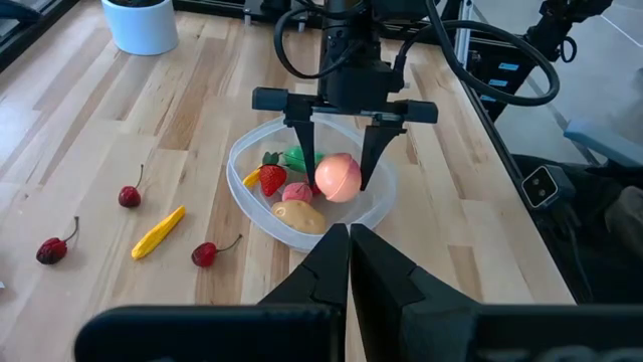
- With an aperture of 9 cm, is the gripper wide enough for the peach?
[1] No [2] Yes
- [2] Yes
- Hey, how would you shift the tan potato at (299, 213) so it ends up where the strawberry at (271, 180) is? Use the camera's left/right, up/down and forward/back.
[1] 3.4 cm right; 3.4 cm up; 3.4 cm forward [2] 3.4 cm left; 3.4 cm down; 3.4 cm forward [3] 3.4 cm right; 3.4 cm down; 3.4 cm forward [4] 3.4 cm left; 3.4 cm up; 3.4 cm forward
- [4] 3.4 cm left; 3.4 cm up; 3.4 cm forward
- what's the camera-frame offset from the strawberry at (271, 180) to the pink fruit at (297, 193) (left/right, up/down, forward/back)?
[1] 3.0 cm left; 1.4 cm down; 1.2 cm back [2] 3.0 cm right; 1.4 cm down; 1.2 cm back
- [2] 3.0 cm right; 1.4 cm down; 1.2 cm back
